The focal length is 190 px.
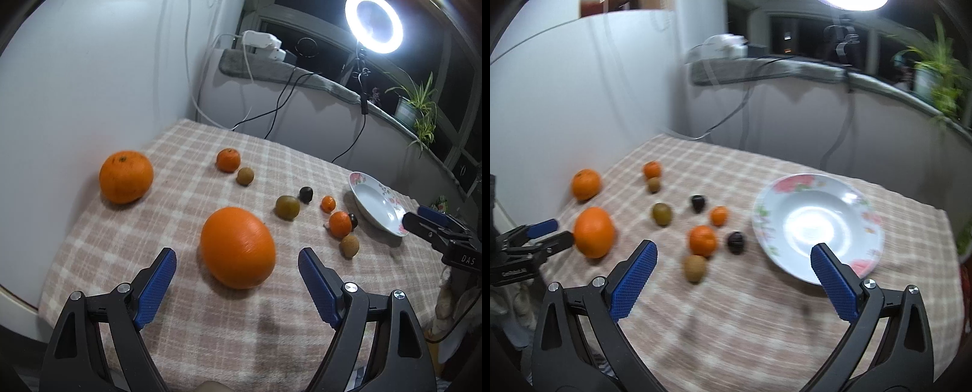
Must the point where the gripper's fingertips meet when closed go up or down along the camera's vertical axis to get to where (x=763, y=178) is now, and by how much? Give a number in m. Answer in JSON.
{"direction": "up", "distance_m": 0.058}

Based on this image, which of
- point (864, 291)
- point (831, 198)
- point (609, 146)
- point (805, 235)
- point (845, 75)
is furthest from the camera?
point (609, 146)

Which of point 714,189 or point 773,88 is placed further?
point 773,88

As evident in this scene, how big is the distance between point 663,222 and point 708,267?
0.095m

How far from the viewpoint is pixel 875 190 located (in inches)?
11.41

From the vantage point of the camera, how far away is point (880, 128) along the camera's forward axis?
0.338 meters

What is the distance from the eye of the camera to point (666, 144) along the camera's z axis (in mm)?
452

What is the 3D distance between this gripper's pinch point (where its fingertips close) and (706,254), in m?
0.091

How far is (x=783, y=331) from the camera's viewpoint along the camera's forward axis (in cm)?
14.3

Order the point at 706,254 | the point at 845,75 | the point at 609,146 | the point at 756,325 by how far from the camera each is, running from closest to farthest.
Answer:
the point at 756,325 < the point at 706,254 < the point at 845,75 < the point at 609,146

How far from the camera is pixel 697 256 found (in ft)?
0.642

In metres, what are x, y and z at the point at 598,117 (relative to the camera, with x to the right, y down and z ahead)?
(-0.313, -0.170, 0.326)

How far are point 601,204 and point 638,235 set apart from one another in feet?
0.434

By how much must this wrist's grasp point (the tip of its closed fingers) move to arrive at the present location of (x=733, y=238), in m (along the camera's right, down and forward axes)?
(-0.001, 0.021, 0.089)

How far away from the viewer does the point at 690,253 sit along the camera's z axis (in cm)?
22.3

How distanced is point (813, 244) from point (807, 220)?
40 millimetres

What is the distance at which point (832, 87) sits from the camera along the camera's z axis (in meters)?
0.346

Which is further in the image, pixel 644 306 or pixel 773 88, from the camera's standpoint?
pixel 773 88

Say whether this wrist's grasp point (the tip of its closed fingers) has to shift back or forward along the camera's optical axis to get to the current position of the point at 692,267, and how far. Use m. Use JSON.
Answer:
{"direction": "forward", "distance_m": 0.055}

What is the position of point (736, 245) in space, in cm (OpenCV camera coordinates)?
(0.5, 6.5, 21.5)

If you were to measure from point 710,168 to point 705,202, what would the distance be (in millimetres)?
99

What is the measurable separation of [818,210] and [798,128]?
11.44 inches

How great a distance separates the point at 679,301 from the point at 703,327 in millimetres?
40

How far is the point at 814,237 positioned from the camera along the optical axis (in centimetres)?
22.5

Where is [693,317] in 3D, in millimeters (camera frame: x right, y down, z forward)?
(-41, 133, 159)

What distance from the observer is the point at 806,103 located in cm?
40.7

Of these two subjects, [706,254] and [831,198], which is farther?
[831,198]
